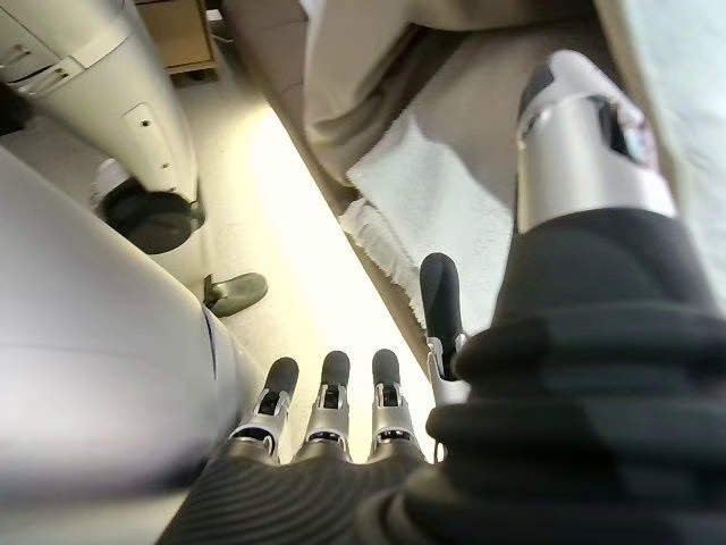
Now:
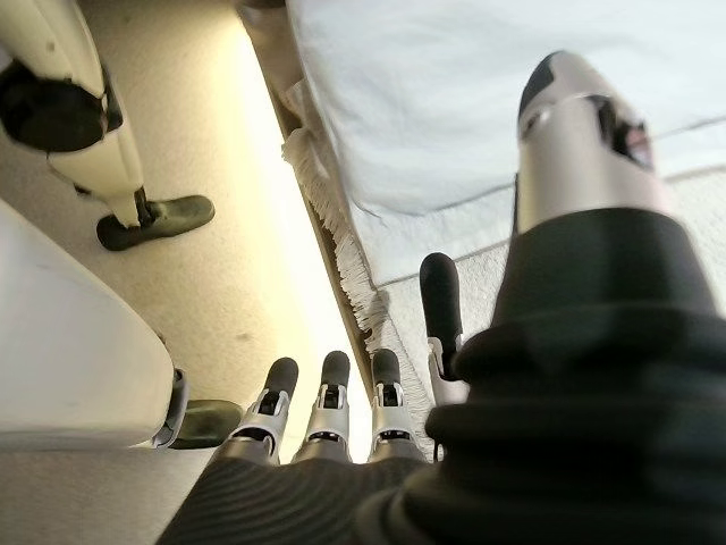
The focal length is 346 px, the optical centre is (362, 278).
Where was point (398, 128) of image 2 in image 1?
[462, 200]
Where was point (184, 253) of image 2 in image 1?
[246, 330]
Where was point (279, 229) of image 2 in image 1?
[331, 295]
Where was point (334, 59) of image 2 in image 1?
[392, 150]
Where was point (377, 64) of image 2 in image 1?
[437, 151]
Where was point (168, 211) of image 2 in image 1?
[228, 291]
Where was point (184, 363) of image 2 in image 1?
hidden
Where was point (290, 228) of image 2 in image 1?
[341, 293]
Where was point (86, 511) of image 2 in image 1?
out of view
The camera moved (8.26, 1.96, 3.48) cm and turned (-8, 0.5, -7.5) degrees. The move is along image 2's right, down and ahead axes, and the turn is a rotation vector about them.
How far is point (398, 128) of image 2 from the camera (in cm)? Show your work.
Same point in image 1: (462, 200)
Lens distortion: small
Without the rotation = (462, 200) rotated by (8, -0.5, 7.5) degrees = (476, 162)
Parallax in x = 476 - 398 = 78 px
Pixels from centre = 476 - 362 = 114 px
Depth = (focal length * move right - pixels from centre * move ahead) / parallax = (346 * 8.26 - 114 * 3.48) / 78 = (2857.96 - 396.72) / 78 = 2461.24 / 78 = 31.6 cm
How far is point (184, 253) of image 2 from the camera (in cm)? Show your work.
Same point in image 1: (246, 330)
Lens distortion: small
Without the rotation = (246, 330) rotated by (8, -0.5, 7.5) degrees = (241, 266)
Parallax in x = 241 - 184 = 57 px
Pixels from centre = 241 - 362 = -121 px
Depth = (focal length * move right - pixels from centre * move ahead) / parallax = (346 * 8.26 - (-121) * 3.48) / 57 = (2857.96 - (-421.08)) / 57 = 3279.04 / 57 = 57.5 cm
